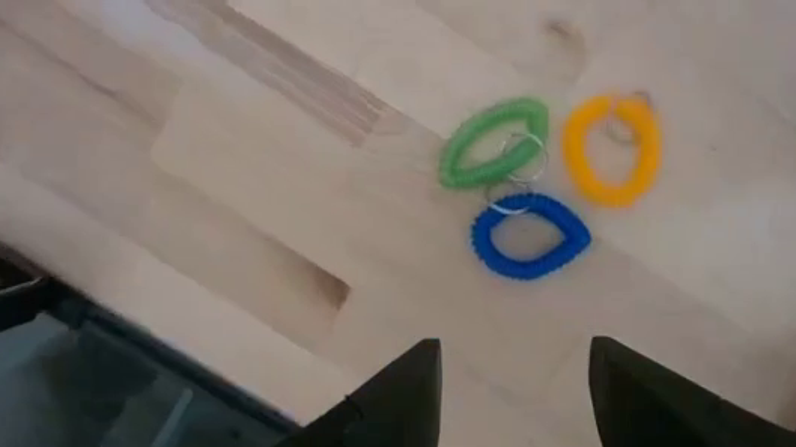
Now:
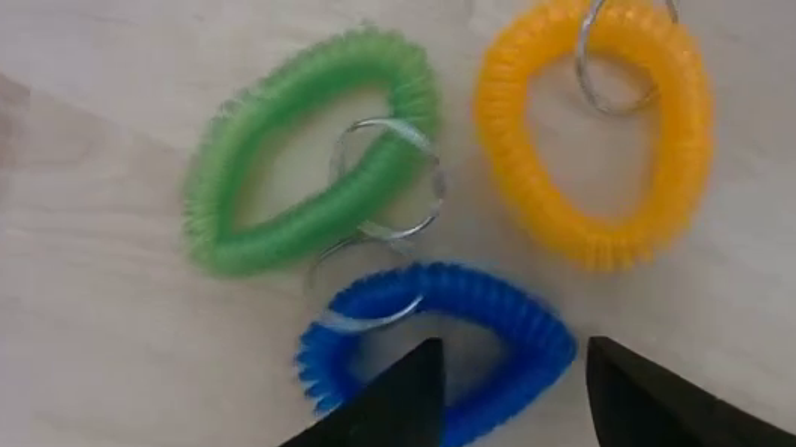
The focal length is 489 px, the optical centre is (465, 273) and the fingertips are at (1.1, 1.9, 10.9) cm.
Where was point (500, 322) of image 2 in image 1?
[561, 223]
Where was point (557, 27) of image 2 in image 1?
[601, 106]
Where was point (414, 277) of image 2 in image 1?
[528, 198]
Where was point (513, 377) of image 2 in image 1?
[563, 247]
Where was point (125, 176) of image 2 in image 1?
[414, 143]
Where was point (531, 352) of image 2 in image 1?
[573, 238]
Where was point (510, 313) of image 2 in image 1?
[566, 220]
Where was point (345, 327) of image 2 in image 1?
[501, 210]
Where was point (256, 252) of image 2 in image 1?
[463, 180]
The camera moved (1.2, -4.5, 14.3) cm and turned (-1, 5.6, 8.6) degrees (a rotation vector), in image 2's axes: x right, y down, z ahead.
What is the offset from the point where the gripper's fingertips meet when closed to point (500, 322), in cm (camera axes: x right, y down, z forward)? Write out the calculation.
In image 1: (561, 223)
Lens distortion: small
With the camera's turn undone = (561, 223) rotated by (1, -5.6, -8.6) degrees = (503, 205)
Shift in y = 205 − 322 = -117 px
Pixels from centre = 205 − 273 = -68 px
Depth = (focal length × move down − pixels from centre × move ahead) / shift = (489 × (-4.5) − (-68) × 14.3) / (-117) = (-2200.5 − (-972.4)) / (-117) = -1228.1 / (-117) = 10.5 cm
Right of the camera = (x − centre x) × depth / focal length = (500 − 465) × 10.5 / 489 = 0.8 cm
Down from the camera = (y − centre y) × depth / focal length = (322 − 273) × 10.5 / 489 = 1.1 cm
From the fingertips = (right, down, depth) − fingertips = (0.8, 1.1, 10.5) − (1.1, 1.9, 10.9) = (-0.3, -0.8, -0.4) cm
If I closed now, would that point be between the fingertips? yes
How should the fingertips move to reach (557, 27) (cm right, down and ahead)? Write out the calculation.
In image 1: (601, 106)
Lens distortion: too large to triangulate
Estimated depth ≈ 9.2 cm
Right of the camera = (x − centre x) × depth / focal length = (557 − 465) × 9.2 / 489 = 1.7 cm
Down from the camera = (y − centre y) × depth / focal length = (27 − 273) × 9.2 / 489 = -4.6 cm
From the fingertips = (right, down, depth) − fingertips = (1.7, -4.6, 9.2) − (1.1, 1.9, 10.9) = (0.6, -6.5, -1.7) cm
If I closed now, would that point be between the fingertips? no
